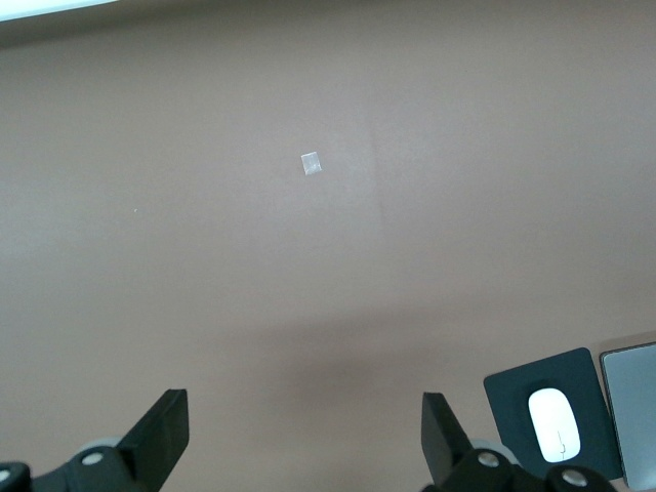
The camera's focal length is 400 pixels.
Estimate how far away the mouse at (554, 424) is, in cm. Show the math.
Physical size ≈ 5.8 cm
Edges: (535, 430), (574, 418)
Apparent size = √((574 − 535)² + (430 − 418)²) = 41 px
Distance from the camera = focal length × physical size ÷ apparent size = 400 × 5.8 ÷ 41 = 56.6 cm
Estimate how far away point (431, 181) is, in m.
0.58
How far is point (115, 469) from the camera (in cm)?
10.2
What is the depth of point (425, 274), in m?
0.59
